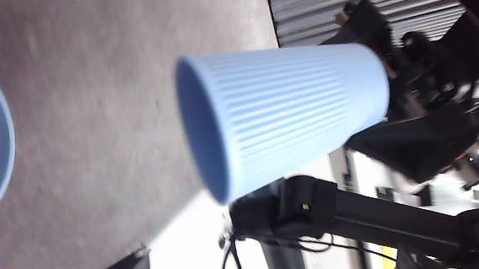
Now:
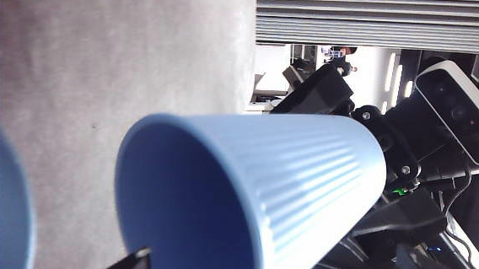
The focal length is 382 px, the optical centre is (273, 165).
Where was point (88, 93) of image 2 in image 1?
[89, 73]
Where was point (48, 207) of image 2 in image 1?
[65, 160]
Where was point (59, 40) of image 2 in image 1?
[53, 30]
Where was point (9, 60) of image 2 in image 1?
[12, 42]
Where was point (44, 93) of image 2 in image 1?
[46, 69]
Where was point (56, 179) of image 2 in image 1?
[70, 138]
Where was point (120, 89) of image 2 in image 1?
[121, 74]
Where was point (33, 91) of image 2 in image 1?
[36, 66]
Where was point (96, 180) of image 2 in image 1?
[110, 145]
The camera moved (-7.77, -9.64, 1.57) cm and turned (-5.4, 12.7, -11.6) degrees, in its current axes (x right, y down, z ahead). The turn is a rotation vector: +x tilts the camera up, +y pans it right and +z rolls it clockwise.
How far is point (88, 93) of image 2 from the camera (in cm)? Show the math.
In image 1: (89, 73)
Lens distortion: small
With the camera's turn undone = (89, 73) rotated by (5.4, -12.7, 11.6) degrees = (-7, -34)
Shift in y = -34 - 93 = -127 px
Pixels from centre = -34 - 165 = -199 px
Depth = (focal length * move down - pixels from centre * move ahead) / shift = (382 * (-9.64) - (-199) * 1.57) / (-127) = (-3682.48 - (-312.43)) / (-127) = -3370.05 / (-127) = 26.5 cm
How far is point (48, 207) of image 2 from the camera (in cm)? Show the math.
In image 1: (65, 160)
Lens distortion: small
With the camera's turn undone = (65, 160) rotated by (5.4, -12.7, 11.6) degrees = (-55, 61)
Shift in y = 61 - 207 = -146 px
Pixels from centre = 61 - 165 = -104 px
Depth = (focal length * move down - pixels from centre * move ahead) / shift = (382 * (-9.64) - (-104) * 1.57) / (-146) = (-3682.48 - (-163.28)) / (-146) = -3519.2 / (-146) = 24.1 cm
